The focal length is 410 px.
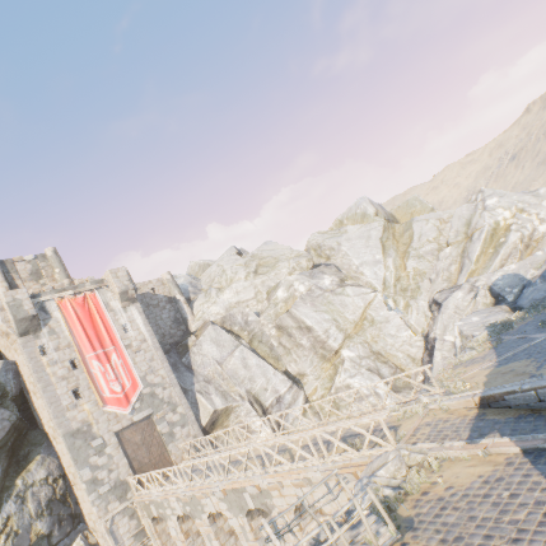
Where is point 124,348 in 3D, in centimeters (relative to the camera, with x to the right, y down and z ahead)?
(-1054, 537, 2721)

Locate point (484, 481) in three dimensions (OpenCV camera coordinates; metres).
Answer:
(4.54, 4.60, 9.16)

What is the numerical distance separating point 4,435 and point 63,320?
25.2 feet

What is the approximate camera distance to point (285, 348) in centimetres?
3429

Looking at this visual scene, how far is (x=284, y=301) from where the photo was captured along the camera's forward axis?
35.9 m

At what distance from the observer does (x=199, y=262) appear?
155 feet

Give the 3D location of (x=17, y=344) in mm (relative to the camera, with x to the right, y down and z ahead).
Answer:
(-15845, 4447, 23061)

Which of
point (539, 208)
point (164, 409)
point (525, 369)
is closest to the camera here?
point (525, 369)

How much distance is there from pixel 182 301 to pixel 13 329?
15336 mm

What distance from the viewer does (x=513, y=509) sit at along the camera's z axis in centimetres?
785

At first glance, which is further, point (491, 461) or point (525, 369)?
point (525, 369)

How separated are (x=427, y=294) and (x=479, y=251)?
4.64 meters

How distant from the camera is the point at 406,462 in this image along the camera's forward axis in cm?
1145

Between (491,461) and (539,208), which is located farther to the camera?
(539,208)

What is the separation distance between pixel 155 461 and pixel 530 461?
22.4 metres

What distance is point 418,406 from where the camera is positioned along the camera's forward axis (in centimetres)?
1485

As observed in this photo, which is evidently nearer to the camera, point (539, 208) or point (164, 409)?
point (164, 409)

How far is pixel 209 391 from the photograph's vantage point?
3083 centimetres

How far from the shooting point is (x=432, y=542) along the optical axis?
7820mm

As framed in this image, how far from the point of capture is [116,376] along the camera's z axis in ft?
84.4

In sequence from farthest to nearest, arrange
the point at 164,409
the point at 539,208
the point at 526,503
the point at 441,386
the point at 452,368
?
the point at 539,208 → the point at 164,409 → the point at 452,368 → the point at 441,386 → the point at 526,503

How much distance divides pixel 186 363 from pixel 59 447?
39.6 feet

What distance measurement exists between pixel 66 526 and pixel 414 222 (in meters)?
33.9
